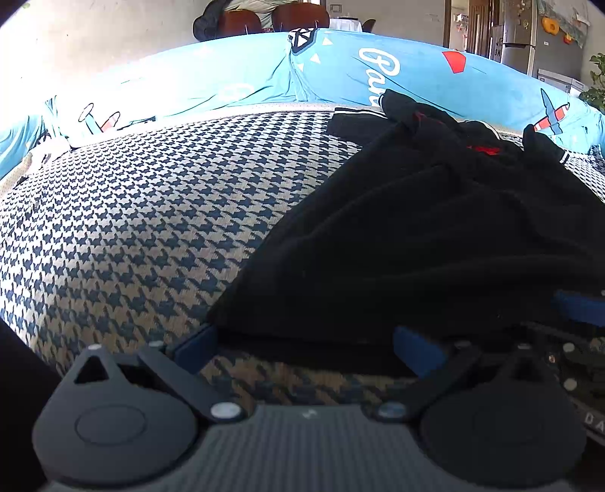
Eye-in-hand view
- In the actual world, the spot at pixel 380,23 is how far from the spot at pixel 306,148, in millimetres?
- 4078 mm
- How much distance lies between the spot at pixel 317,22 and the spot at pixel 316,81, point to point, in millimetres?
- 1339 mm
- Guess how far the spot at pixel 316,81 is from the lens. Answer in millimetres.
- 467 mm
